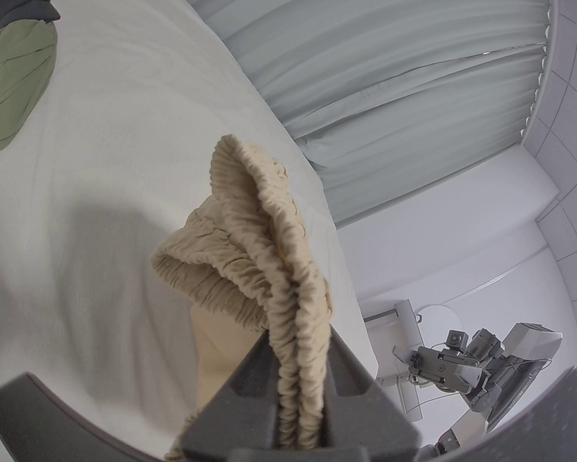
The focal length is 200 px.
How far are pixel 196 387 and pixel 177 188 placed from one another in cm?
24.2

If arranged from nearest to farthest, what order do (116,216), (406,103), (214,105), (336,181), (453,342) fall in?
1. (116,216)
2. (453,342)
3. (214,105)
4. (406,103)
5. (336,181)

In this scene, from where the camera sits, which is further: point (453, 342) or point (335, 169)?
point (335, 169)

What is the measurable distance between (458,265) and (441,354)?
8.065 feet

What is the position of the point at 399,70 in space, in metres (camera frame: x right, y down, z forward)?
(0.668, -0.964, 0.875)

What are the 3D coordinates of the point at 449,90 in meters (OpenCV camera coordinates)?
(1.127, -0.966, 0.931)

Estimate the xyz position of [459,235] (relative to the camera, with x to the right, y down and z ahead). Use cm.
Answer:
(180.4, 7.7, 169.2)

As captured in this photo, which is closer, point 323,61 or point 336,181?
point 323,61

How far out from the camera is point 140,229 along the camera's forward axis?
0.603 feet

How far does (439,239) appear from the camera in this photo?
1788 millimetres

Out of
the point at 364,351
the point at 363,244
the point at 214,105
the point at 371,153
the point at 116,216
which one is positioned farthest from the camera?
the point at 363,244

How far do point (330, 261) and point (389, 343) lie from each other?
6.781ft

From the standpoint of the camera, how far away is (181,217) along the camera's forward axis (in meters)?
0.24

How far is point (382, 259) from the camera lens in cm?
203.8

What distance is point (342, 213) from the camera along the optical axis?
2.09m

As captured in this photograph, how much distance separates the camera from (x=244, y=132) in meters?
0.53

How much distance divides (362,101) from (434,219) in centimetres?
153.3

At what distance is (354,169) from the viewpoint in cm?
157.2

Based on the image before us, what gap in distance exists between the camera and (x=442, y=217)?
1784 mm

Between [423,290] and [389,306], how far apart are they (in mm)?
449

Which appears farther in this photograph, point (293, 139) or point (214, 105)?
point (293, 139)

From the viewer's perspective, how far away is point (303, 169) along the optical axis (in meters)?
1.14

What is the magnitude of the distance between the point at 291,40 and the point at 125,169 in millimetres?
1042
